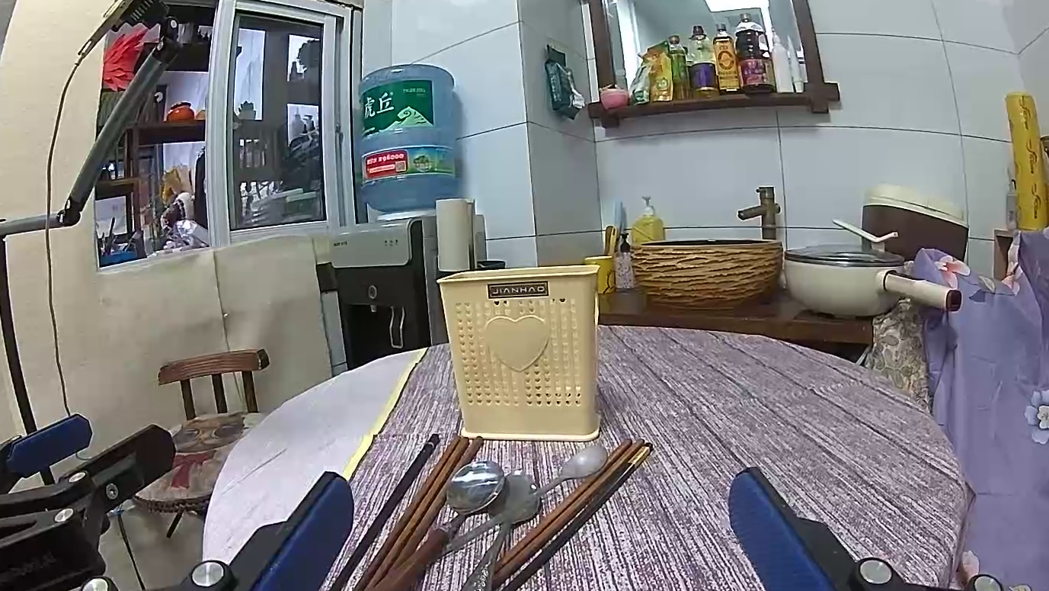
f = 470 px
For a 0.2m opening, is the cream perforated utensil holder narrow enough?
Yes.
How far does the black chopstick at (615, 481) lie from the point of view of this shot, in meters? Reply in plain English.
About 0.346m from the camera.
